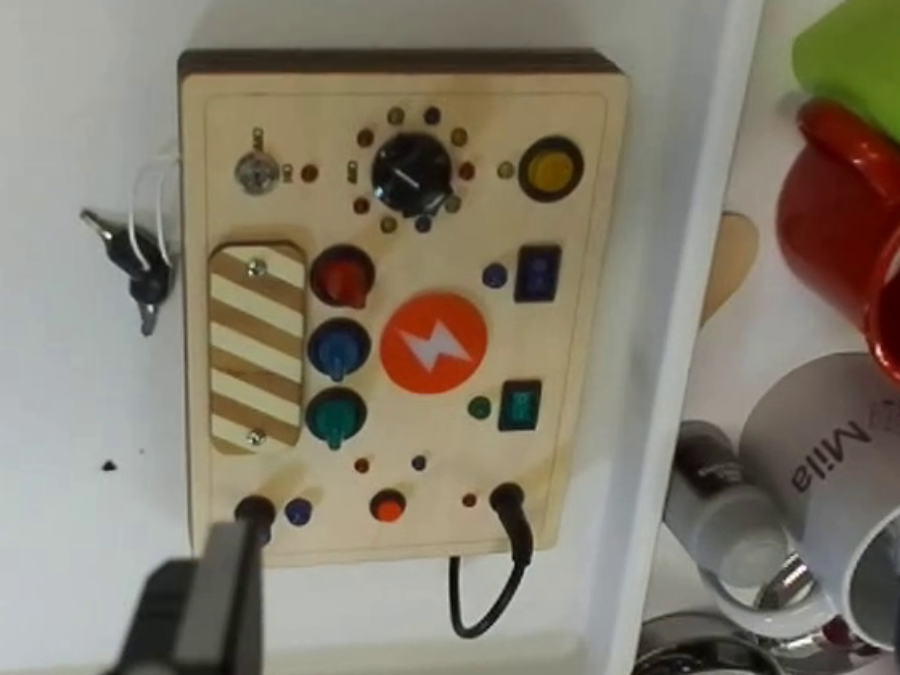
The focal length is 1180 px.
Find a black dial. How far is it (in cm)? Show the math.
Location: (413, 164)
Endpoints: (409, 216), (414, 134)
Size in the image = √((414 − 409)² + (216 − 134)²) = 82 px
Actual size ≈ 2.6 cm
Distance = focal length × actual size / size in the image = 1180 × 2.6 / 82 = 37.4 cm
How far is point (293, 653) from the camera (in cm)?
54.0
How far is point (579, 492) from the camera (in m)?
0.510
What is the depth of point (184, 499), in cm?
48.1
